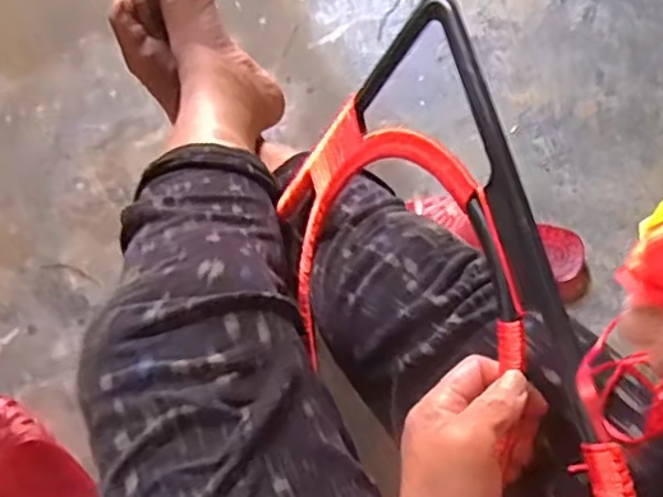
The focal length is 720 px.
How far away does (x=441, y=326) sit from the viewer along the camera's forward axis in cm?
45.8

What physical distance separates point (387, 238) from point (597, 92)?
475 millimetres

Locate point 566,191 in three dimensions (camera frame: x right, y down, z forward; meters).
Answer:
(0.275, -0.068, 0.809)

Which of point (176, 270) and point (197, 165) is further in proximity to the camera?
point (197, 165)

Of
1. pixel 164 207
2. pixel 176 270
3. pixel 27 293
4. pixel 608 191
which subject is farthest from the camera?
pixel 27 293

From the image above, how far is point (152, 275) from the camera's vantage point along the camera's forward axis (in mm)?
472

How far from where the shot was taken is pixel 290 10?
3.194 feet

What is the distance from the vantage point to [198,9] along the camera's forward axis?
0.762 m

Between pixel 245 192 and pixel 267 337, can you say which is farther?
pixel 245 192

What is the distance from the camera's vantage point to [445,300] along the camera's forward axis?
0.458 metres

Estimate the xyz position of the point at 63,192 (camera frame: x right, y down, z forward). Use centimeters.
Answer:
(-31.2, -6.4, 94.0)

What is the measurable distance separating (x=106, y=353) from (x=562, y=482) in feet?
0.869

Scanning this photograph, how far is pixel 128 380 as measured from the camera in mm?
417

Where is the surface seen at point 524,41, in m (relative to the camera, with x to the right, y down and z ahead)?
(0.242, -0.258, 0.883)

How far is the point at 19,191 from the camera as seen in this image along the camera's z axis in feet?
3.160

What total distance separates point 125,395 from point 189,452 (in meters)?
0.048

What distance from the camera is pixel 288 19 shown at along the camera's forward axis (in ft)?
3.177

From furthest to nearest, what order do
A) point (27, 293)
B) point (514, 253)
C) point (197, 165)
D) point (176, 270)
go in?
1. point (27, 293)
2. point (197, 165)
3. point (176, 270)
4. point (514, 253)

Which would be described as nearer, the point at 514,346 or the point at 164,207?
the point at 514,346

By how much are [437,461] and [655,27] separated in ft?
2.439

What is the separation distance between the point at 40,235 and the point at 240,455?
61.2 centimetres

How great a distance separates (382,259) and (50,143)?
24.26 inches

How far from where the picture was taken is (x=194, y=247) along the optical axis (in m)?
0.500
